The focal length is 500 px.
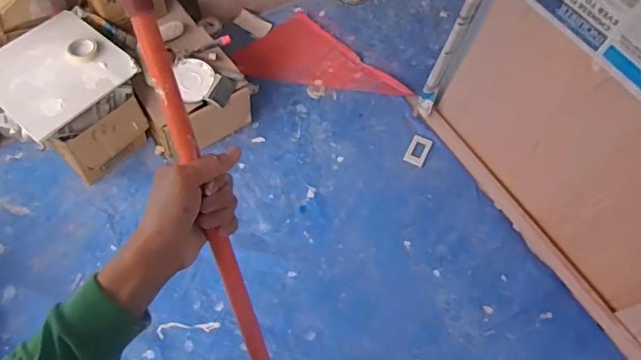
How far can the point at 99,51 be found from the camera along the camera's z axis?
1490 mm

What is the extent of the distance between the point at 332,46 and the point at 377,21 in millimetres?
295

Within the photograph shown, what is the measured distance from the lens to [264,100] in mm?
1922

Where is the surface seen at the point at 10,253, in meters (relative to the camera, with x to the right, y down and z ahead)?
(-1.002, 0.241, 1.498)

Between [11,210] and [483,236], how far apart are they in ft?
5.144

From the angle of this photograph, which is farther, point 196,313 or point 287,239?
point 287,239

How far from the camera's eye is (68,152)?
4.790ft

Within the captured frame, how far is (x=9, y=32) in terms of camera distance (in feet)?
4.903

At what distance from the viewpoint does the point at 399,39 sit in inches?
85.85

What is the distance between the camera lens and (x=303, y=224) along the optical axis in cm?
170.0

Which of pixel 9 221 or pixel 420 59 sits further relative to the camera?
pixel 420 59

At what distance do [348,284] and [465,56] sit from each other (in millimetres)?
811

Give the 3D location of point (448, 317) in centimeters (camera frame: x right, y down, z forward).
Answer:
(37.0, 40.6, 157.2)

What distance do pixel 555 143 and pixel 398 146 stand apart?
52.6 cm

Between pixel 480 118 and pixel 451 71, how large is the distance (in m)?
0.180

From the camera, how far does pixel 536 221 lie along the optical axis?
65.79 inches

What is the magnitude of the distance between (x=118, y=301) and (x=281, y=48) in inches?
69.00

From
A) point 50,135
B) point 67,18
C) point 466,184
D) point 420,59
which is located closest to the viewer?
point 50,135

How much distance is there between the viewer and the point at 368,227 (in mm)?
1710

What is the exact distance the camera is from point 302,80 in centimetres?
198.1

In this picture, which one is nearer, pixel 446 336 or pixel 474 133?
pixel 446 336

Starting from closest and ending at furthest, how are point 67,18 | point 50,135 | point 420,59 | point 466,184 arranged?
point 50,135
point 67,18
point 466,184
point 420,59

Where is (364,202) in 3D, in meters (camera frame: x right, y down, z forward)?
(0.144, 0.076, 1.753)
